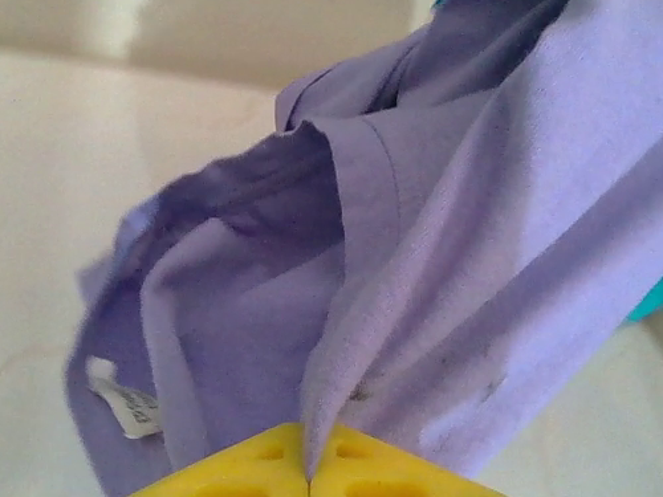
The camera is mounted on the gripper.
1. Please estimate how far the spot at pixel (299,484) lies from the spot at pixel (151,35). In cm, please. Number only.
51.8
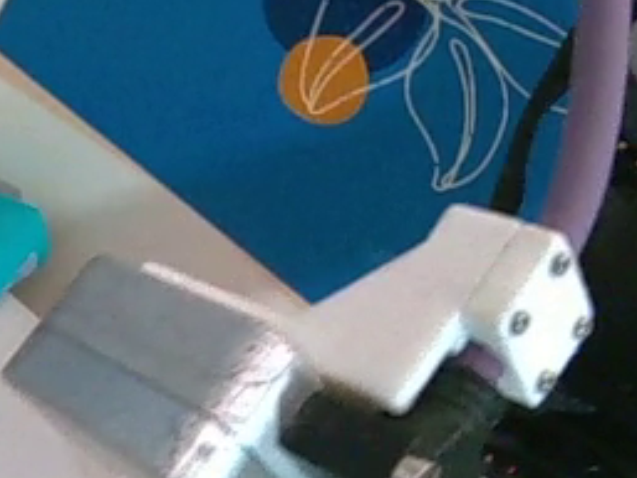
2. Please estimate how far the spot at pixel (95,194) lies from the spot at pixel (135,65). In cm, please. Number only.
10.2
